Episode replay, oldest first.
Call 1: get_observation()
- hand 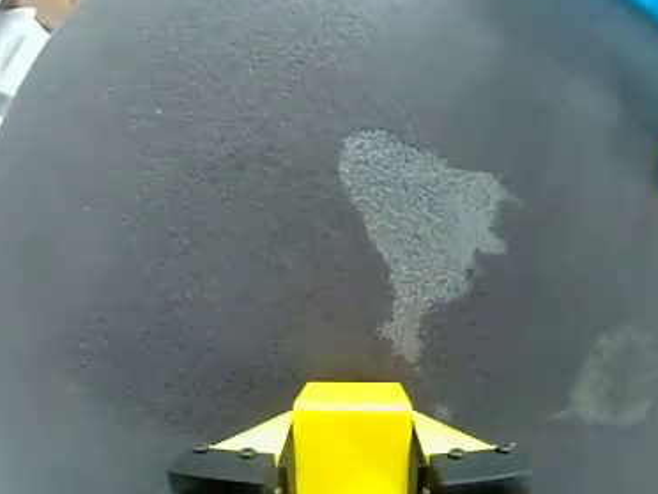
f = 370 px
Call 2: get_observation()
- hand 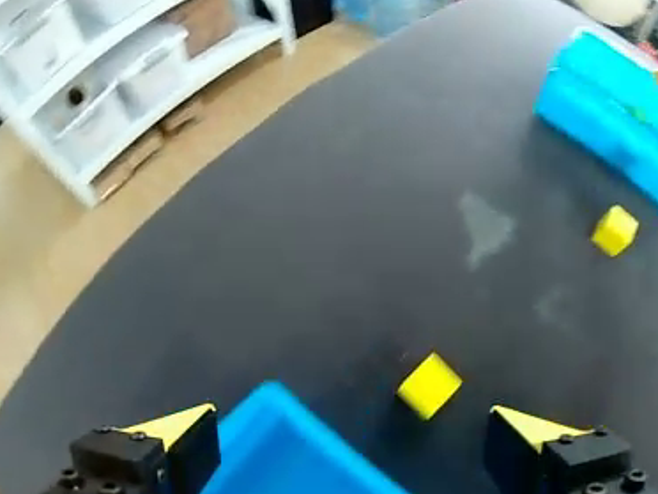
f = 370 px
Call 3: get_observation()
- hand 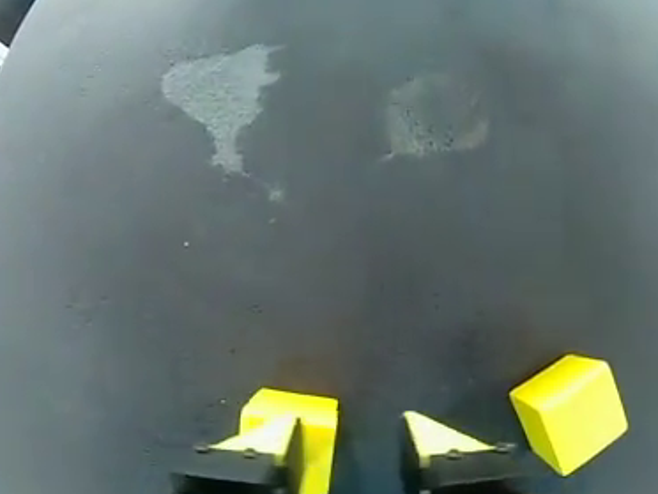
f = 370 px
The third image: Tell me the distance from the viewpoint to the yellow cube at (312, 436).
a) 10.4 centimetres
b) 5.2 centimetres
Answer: a
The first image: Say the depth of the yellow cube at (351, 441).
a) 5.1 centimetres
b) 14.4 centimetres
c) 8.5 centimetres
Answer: c
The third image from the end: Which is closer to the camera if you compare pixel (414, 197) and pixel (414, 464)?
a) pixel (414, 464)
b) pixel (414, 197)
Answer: a
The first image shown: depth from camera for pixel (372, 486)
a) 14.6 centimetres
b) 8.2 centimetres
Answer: b
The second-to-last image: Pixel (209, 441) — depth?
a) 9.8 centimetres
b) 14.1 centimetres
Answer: a
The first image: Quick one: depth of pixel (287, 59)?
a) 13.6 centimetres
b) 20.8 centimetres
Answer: a
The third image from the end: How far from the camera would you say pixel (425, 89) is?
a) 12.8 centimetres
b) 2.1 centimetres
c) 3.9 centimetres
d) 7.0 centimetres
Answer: a
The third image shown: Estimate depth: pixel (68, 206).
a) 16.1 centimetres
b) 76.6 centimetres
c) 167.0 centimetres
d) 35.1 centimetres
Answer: a
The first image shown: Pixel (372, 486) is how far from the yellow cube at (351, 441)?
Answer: 1.4 centimetres
